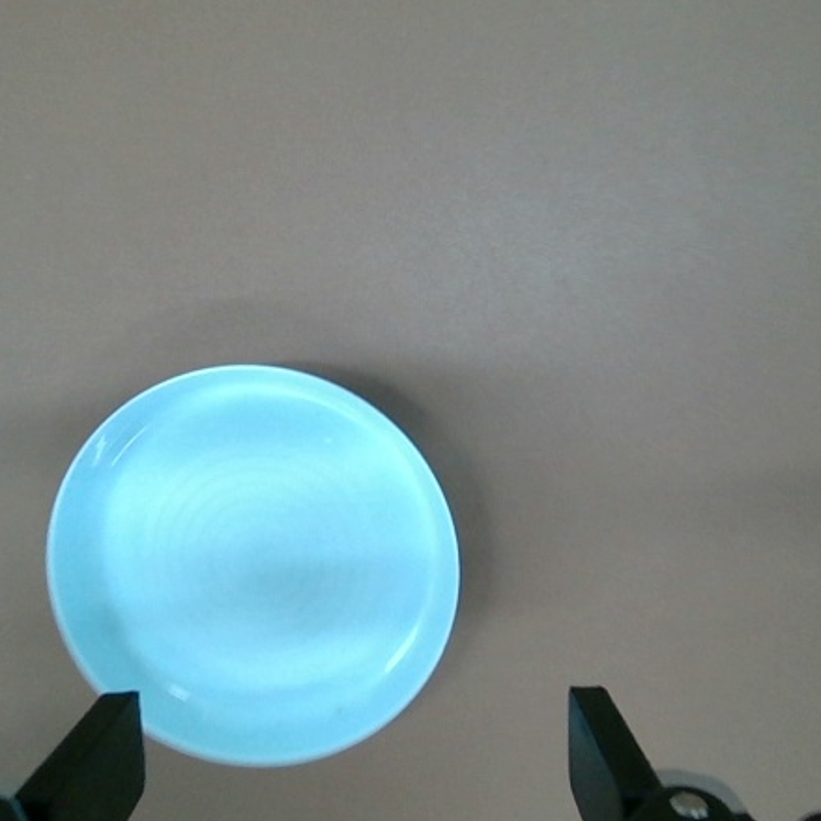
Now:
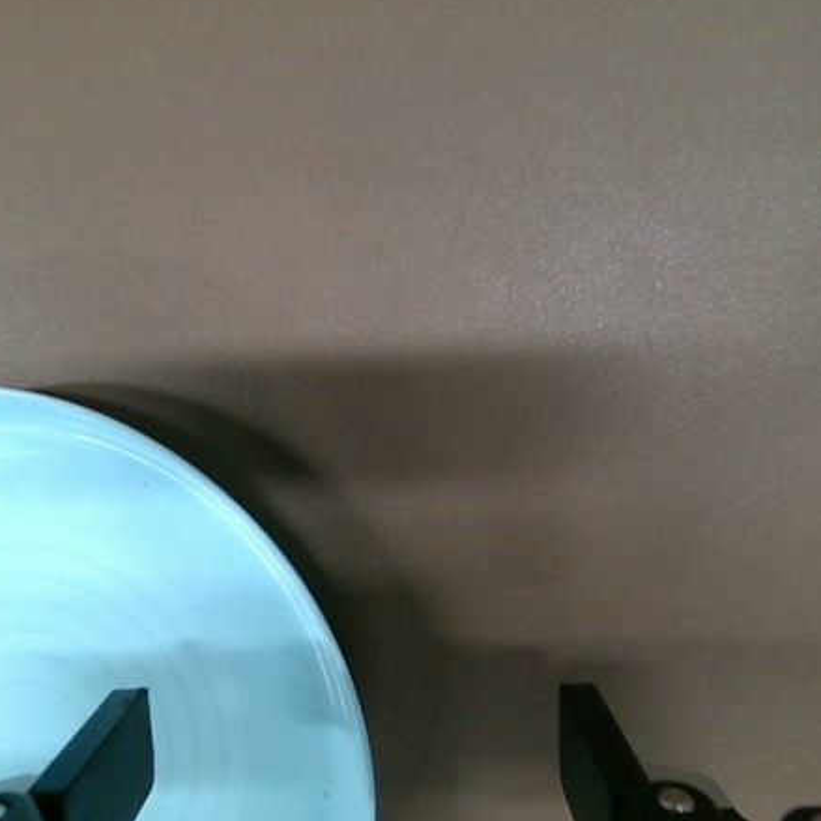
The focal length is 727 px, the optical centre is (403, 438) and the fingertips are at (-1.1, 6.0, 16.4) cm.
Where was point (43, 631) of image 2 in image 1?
[282, 509]
